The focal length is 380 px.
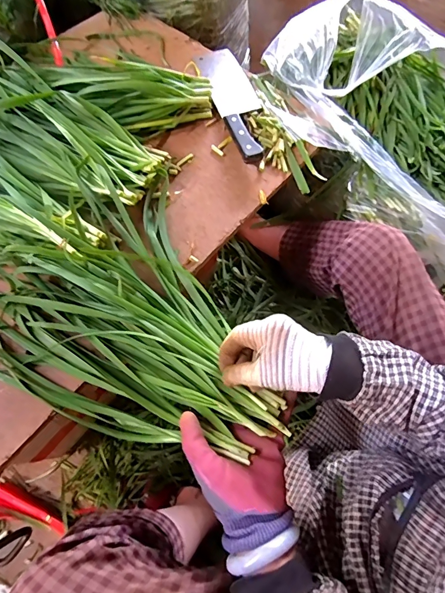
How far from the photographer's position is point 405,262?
50.4 centimetres

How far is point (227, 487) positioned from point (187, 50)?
27.38 inches

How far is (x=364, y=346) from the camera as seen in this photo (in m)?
0.37

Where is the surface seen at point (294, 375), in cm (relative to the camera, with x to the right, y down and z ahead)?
(6.9, 7.4, 36.2)

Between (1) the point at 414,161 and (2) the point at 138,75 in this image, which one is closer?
(2) the point at 138,75

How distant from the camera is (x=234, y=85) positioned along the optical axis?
62.6 cm

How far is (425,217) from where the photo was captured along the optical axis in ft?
1.98

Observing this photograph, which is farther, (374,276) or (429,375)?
(374,276)

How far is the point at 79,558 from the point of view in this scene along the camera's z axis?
0.33m

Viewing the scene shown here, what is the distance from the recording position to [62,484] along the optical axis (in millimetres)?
731

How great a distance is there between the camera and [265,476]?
0.38m

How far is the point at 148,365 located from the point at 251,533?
192 mm

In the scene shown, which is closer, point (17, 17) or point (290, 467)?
point (290, 467)

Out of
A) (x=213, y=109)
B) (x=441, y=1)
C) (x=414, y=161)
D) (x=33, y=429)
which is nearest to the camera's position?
(x=33, y=429)

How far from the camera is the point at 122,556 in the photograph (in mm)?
353

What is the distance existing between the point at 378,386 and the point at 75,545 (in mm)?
314

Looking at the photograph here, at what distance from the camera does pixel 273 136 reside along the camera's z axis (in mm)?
565

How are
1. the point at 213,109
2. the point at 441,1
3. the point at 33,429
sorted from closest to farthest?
1. the point at 33,429
2. the point at 213,109
3. the point at 441,1

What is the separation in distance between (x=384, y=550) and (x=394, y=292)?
0.942ft

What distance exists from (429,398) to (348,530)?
0.490 ft

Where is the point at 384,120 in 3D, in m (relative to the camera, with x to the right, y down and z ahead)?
(0.298, -0.323, 0.670)

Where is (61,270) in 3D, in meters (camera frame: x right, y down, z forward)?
(-0.178, -0.029, 0.417)

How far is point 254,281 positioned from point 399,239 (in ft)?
1.02
